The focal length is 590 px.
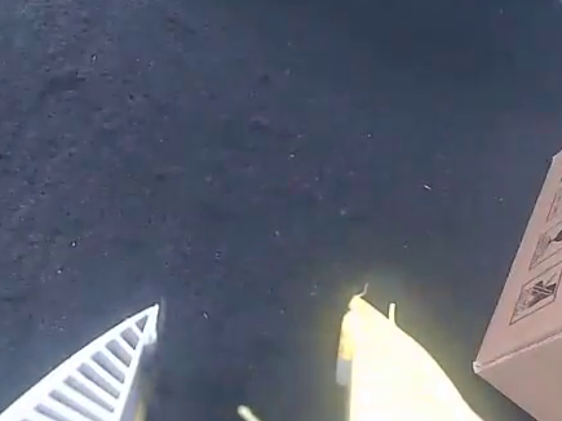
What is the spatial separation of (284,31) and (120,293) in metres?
0.165

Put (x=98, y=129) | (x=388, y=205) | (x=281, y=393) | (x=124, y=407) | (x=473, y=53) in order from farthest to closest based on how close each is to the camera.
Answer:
(x=473, y=53)
(x=388, y=205)
(x=98, y=129)
(x=281, y=393)
(x=124, y=407)

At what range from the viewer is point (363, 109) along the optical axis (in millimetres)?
287

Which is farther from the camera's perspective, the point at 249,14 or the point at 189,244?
the point at 249,14

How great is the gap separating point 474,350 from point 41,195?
0.174 metres

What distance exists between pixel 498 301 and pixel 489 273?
0.013 meters

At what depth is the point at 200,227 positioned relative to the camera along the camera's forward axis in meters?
0.219

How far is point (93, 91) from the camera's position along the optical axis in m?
0.233

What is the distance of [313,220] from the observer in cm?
24.0

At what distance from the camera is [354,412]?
0.323ft

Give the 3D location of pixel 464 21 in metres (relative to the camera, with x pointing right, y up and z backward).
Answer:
(0.107, 0.111, -0.360)

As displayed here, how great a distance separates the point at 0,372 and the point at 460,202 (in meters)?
0.205

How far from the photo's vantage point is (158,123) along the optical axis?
23.7 centimetres

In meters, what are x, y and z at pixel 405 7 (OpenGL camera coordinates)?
(0.070, 0.115, -0.345)

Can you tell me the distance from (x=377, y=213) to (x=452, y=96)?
0.100 meters

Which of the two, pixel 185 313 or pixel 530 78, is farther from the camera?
pixel 530 78

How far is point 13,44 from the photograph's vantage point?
0.231 meters

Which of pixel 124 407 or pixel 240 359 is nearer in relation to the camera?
pixel 124 407

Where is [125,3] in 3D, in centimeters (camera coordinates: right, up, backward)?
(-7.1, 9.4, -26.6)

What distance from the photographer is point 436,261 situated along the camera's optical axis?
25.2 centimetres

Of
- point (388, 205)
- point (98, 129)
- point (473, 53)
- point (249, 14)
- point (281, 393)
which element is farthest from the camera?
point (473, 53)

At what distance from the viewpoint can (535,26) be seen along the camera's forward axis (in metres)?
0.385

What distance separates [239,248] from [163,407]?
0.216ft
